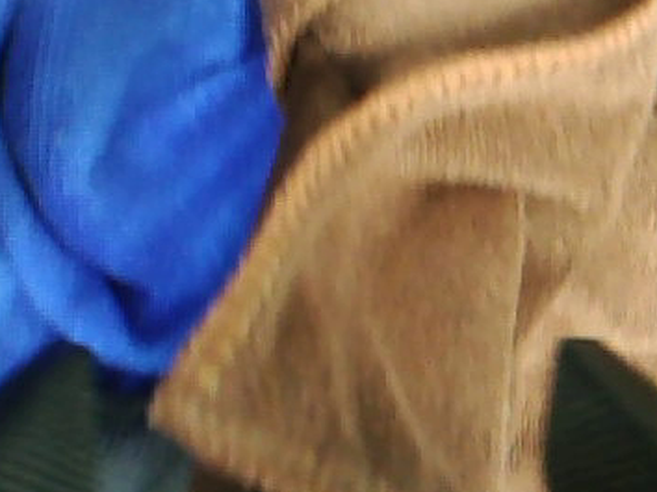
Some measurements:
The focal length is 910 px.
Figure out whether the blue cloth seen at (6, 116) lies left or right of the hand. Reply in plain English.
Horizontally, the blue cloth seen at (6, 116) is offset from the gripper to the left.
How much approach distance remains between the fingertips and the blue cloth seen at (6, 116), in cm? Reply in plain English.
The axial distance from the jaws to the blue cloth seen at (6, 116) is 3.4 centimeters.
